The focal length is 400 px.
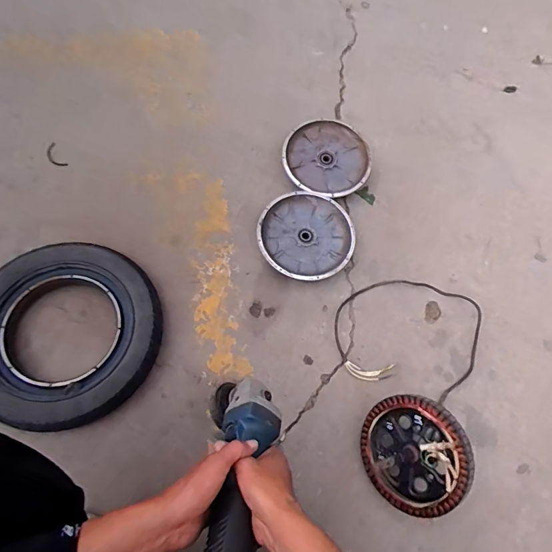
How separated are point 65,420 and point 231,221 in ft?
1.67

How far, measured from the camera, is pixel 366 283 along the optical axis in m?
0.89

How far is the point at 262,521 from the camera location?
414 millimetres

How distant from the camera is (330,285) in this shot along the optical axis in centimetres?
87.6

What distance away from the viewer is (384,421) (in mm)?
727

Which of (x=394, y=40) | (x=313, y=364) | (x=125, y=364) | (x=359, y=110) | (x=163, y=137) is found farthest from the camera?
(x=394, y=40)

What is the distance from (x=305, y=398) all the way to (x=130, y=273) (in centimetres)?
41.8

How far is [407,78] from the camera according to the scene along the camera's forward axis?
1.15m

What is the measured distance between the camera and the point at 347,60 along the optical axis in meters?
1.16

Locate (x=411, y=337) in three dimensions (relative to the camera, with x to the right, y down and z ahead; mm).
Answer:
(292, 131, 854)

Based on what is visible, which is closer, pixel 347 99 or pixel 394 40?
pixel 347 99

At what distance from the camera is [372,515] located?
27.61 inches

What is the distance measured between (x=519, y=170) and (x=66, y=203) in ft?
3.58

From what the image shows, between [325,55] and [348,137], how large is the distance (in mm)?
342

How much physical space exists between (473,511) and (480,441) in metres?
0.12

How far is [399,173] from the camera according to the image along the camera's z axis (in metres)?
1.02

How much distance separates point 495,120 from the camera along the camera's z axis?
110.5cm

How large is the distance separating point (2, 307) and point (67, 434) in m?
0.25

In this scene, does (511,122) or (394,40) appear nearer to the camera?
(511,122)

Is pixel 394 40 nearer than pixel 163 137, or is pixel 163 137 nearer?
pixel 163 137

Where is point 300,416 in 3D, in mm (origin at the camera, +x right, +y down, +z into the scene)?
(47, 272, 768)

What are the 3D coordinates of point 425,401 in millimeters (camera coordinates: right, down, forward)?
(256, 215, 678)

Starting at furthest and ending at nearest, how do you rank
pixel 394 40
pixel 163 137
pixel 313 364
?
pixel 394 40 > pixel 163 137 > pixel 313 364
